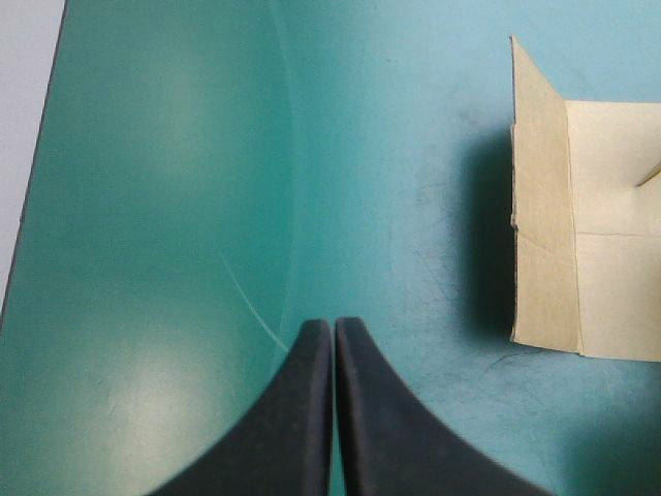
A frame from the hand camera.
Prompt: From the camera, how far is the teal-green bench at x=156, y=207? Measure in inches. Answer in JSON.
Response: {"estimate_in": 14.5}

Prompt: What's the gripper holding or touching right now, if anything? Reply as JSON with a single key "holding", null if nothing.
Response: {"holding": null}

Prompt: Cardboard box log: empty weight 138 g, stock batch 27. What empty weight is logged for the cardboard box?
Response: 138 g

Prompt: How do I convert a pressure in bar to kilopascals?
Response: Multiply the value in bar by 100 to get kilopascals.

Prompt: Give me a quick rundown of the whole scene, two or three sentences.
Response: A smooth teal-green surface with some pale scuff lines fills most of the view. An open cardboard box sits on the right, partly cut off by the edge of the photo. Two dark gripper fingers come in from the bottom, and there's a pale grey strip at the top left.

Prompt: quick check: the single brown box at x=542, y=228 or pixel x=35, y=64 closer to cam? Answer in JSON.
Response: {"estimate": "single brown box at x=542, y=228"}

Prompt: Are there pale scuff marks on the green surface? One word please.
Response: Yes

